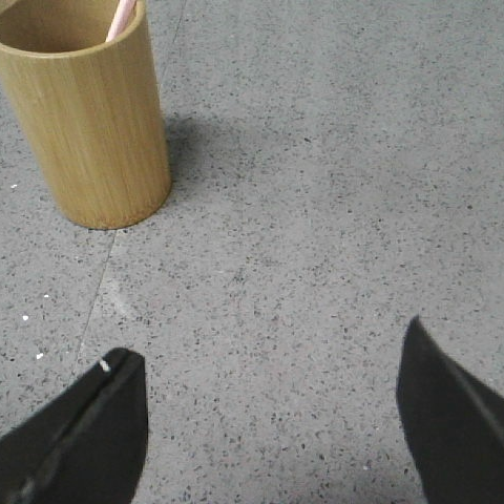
The remaining forward travel before the fingers are even with the chopstick is 198 mm.
The camera sees the bamboo holder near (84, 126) at a depth of 270 mm.
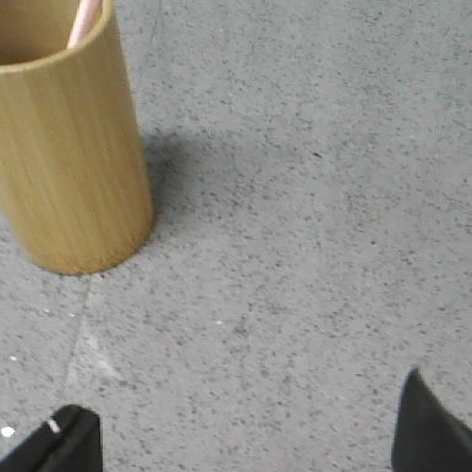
The remaining forward travel before the fingers are even with the holder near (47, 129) is 155 mm.
The camera sees the chopstick at a depth of 256 mm.
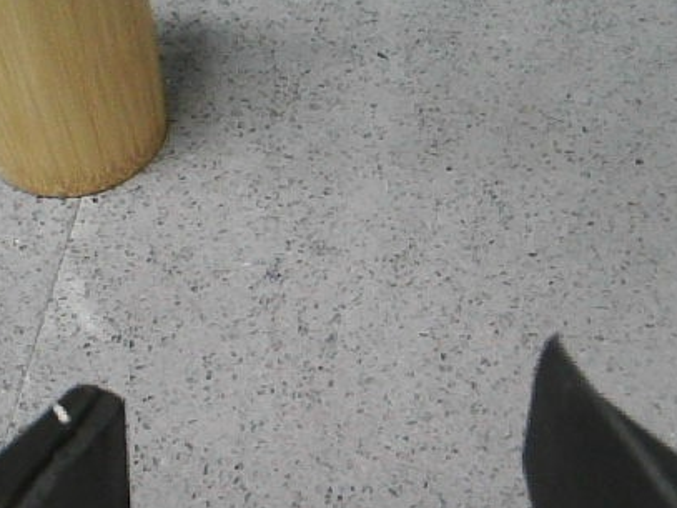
The remaining forward travel before the fingers are even with the cylinder is 170 mm.
